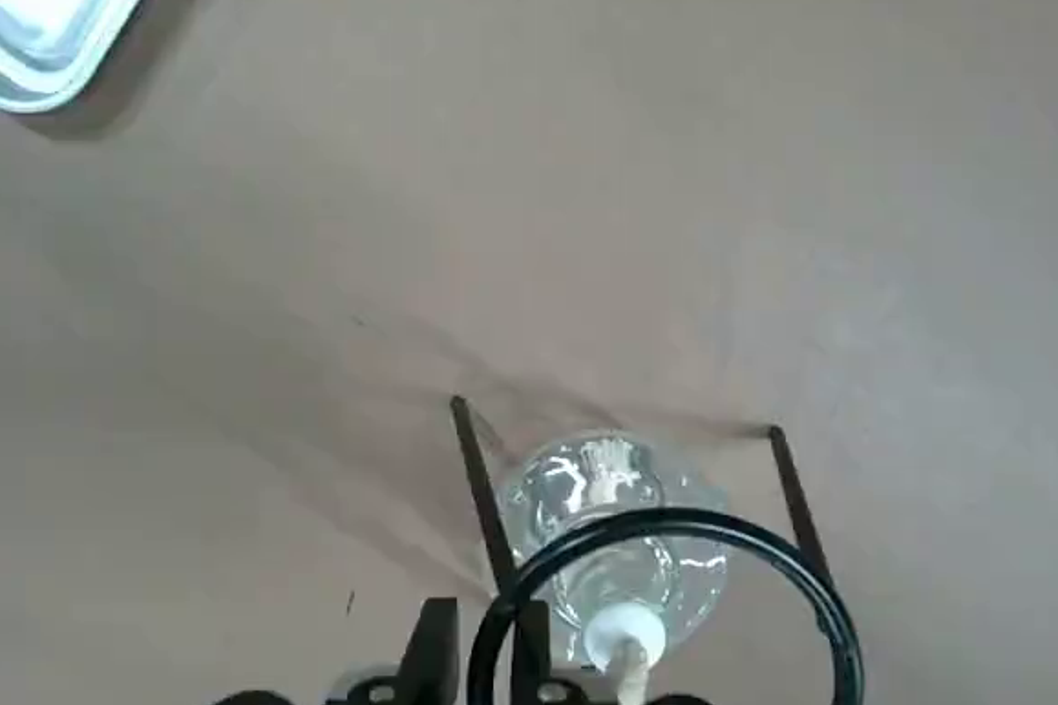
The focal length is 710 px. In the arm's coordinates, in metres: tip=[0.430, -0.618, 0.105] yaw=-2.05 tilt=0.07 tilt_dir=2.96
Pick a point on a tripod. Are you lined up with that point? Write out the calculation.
Tripod: pixel (669, 592)
Where the gripper would land: (488, 637)
Offset right in the image ≈ 0.050 m
Offset up in the image ≈ -0.014 m, after correcting for the viewing angle (in raw pixels, the point is above the landing spot)
Image right, in the arm's axes = (cos(yaw), sin(yaw)) = (cos(-2.05), sin(-2.05)) = (-0.461, -0.887)
Image up, in the arm's axes = (-sin(yaw), cos(yaw)) = (0.887, -0.461)
Move = offset right × image right + offset up × image up = 0.050 × (-0.461, -0.887) + (-0.014) × (0.887, -0.461) = (-0.035, -0.038) m
Target = tip + move = (0.430, -0.618) + (-0.035, -0.038) = (0.395, -0.656) m
Distance to move = √((-0.035)² + (-0.038)²) = 0.052 m
Lined up (within 0.02 m)? 0.052 ≥ 0.02, so no
